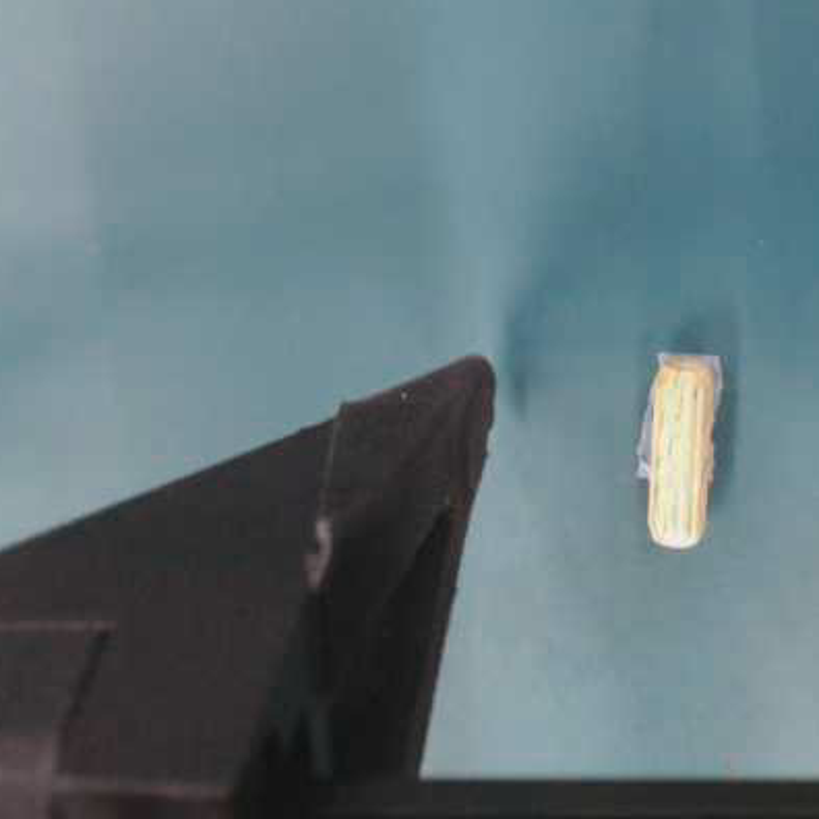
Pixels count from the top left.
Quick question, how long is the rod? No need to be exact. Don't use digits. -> Twenty-two millimetres.
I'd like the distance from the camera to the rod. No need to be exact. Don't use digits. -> One hundred fifty-one millimetres.
